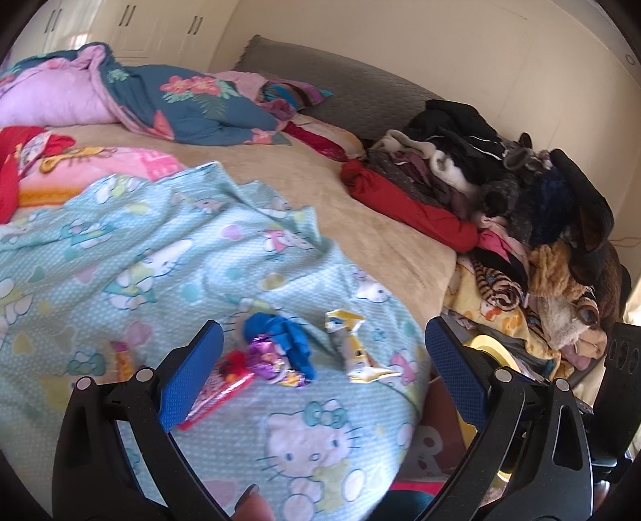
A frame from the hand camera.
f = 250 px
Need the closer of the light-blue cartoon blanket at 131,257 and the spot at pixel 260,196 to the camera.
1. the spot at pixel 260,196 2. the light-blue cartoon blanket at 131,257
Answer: 2. the light-blue cartoon blanket at 131,257
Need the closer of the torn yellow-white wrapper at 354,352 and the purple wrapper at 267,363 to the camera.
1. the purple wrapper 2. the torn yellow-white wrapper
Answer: 1. the purple wrapper
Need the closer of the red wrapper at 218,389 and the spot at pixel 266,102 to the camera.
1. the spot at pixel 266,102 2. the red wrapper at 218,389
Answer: 2. the red wrapper at 218,389
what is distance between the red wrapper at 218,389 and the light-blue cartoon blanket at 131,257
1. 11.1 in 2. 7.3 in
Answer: 2. 7.3 in
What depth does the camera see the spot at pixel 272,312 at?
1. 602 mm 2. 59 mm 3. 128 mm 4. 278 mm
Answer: 4. 278 mm
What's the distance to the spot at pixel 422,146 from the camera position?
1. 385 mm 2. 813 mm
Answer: 2. 813 mm
